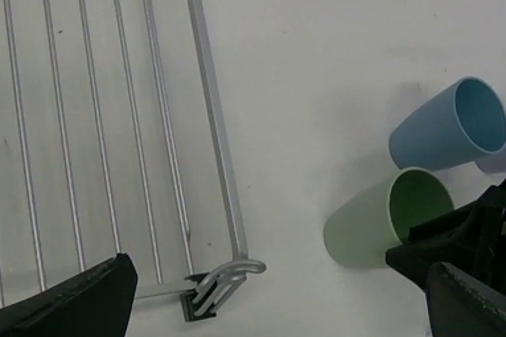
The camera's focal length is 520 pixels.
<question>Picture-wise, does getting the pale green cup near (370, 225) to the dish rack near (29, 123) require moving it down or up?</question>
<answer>Up.</answer>
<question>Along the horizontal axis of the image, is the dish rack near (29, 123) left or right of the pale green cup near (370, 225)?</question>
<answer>Left.</answer>
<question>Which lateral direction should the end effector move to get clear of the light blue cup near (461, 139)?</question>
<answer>Left.</answer>
